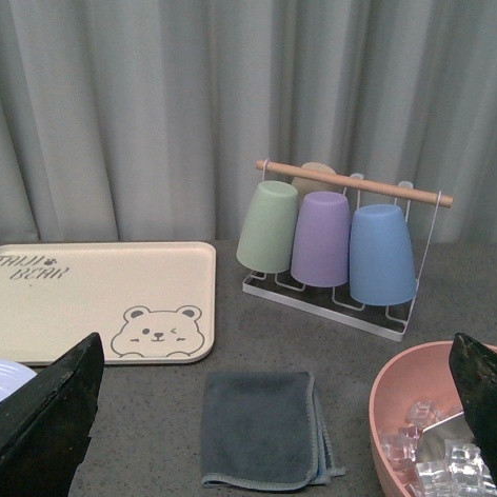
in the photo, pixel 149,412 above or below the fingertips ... below
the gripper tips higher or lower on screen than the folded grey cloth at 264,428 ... higher
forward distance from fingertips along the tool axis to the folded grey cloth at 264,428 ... 195 mm
